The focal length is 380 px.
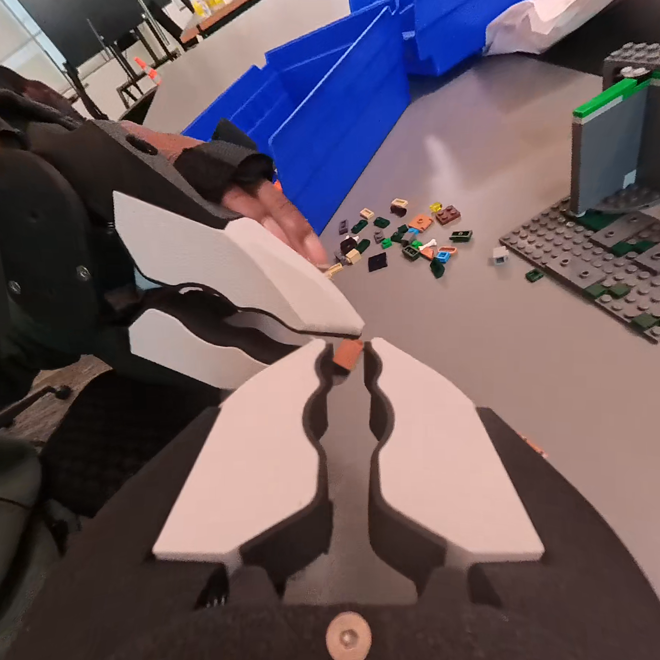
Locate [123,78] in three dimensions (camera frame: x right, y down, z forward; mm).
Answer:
(-2418, -2912, 5013)

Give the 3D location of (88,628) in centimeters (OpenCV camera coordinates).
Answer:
(-3.4, 4.2, 5.2)

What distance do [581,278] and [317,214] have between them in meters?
0.25

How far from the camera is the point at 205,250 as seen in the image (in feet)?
0.43

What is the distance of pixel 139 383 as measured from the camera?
13.32 inches

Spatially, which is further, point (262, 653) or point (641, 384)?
point (641, 384)

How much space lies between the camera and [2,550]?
0.23 m

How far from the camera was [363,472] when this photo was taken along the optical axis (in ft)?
0.70

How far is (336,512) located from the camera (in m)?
0.20

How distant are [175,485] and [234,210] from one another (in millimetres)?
95

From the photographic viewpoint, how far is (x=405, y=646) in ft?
0.14

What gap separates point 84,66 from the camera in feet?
15.95

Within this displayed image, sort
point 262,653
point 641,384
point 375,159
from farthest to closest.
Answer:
point 375,159, point 641,384, point 262,653

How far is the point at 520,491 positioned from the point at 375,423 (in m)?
0.04

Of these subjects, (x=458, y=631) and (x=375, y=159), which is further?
(x=375, y=159)

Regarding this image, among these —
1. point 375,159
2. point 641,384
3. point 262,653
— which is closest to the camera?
point 262,653

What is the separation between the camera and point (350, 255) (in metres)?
0.34

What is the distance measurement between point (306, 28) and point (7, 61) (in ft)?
20.98

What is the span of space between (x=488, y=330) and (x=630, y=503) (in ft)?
0.39

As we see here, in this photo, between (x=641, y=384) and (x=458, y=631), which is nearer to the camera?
(x=458, y=631)

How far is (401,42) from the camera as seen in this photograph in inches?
18.79

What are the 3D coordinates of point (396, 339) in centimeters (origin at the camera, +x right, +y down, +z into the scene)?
(4.7, 0.8, 26.7)

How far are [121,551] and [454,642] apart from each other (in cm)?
5.3
